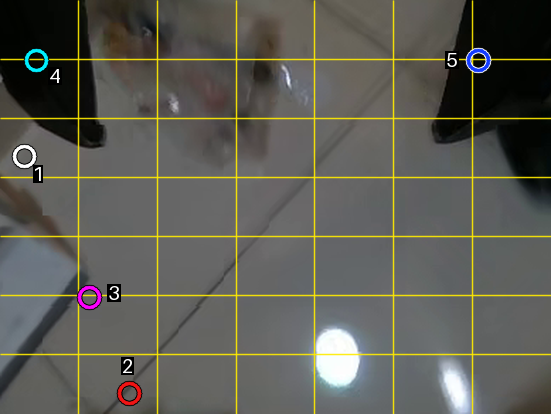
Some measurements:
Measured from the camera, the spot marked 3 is 761 mm away.
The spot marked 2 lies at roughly 748 mm from the camera.
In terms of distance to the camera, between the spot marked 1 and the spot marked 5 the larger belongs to the spot marked 1.
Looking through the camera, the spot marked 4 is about 77 mm away.
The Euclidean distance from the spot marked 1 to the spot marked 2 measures 358 mm.
